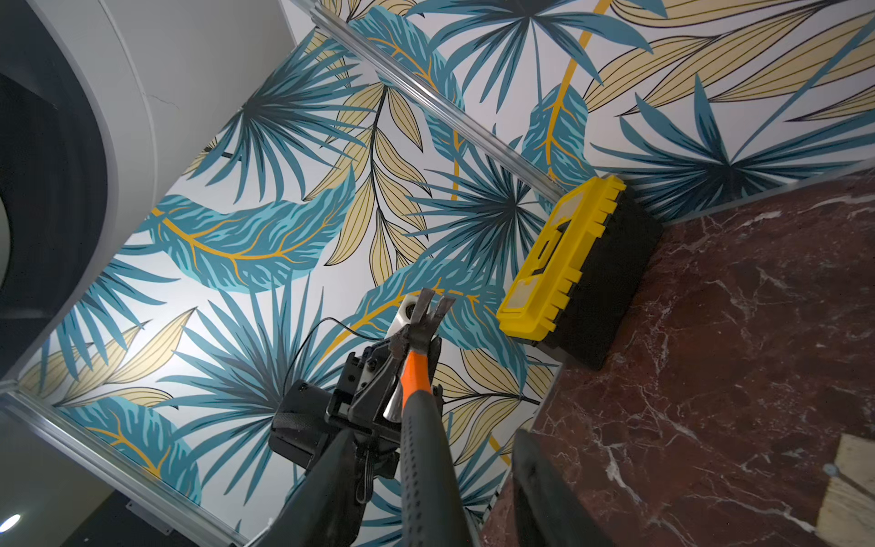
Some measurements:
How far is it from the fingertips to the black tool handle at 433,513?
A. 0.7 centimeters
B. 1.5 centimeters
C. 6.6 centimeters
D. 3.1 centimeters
D
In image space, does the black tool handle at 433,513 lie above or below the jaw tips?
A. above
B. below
B
